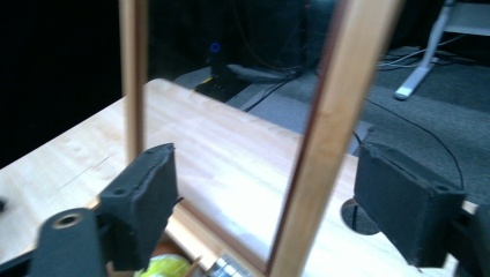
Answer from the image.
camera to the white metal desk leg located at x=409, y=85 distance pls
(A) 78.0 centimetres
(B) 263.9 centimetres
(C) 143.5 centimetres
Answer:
C
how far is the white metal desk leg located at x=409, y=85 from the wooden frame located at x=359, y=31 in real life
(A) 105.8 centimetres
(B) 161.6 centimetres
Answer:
B
